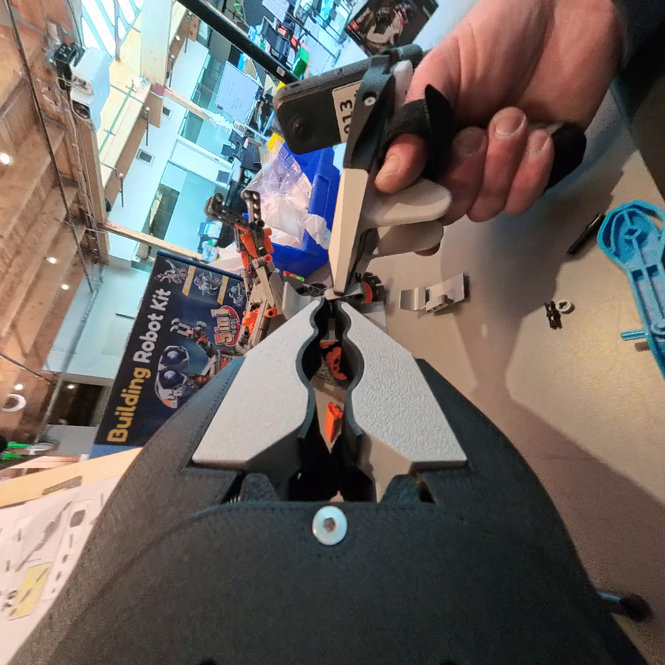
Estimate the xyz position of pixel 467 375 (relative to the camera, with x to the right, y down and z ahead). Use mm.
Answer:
(101, 32, 208)

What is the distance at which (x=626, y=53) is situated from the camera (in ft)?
0.456

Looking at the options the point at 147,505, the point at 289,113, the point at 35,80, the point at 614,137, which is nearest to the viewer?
the point at 147,505

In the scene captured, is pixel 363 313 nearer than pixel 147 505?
No

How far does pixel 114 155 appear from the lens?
4.995 meters

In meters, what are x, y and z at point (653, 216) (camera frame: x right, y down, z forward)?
(0.167, -0.060, 0.145)

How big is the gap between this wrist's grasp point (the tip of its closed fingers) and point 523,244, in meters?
0.151

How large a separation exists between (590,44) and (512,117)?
4.3 cm

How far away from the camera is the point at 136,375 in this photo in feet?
1.157

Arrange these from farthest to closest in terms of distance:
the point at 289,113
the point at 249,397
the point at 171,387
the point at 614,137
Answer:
the point at 171,387, the point at 289,113, the point at 614,137, the point at 249,397

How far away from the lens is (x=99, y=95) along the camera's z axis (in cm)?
331.9

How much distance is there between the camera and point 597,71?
140 mm

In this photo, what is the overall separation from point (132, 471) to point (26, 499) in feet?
1.255

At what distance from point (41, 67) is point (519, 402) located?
18.787 ft

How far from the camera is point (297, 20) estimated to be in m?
3.965

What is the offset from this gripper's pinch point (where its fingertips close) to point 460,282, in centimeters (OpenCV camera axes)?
(10.5, -2.6, 7.8)

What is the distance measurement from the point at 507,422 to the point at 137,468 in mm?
195

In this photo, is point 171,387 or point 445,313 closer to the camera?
point 445,313

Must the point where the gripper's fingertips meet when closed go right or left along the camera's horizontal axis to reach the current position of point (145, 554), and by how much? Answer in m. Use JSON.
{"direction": "left", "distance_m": 0.031}

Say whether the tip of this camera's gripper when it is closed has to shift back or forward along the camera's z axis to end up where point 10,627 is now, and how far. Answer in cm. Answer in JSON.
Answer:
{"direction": "forward", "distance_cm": 6.6}

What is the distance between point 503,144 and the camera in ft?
0.483

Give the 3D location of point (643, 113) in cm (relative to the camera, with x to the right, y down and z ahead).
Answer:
(16.6, -11.7, 14.9)

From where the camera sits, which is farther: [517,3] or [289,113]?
[289,113]

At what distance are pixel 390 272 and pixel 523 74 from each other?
0.186 m

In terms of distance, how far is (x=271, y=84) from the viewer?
3730mm

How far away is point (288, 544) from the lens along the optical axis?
0.154 ft

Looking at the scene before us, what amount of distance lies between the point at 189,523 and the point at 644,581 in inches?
7.37
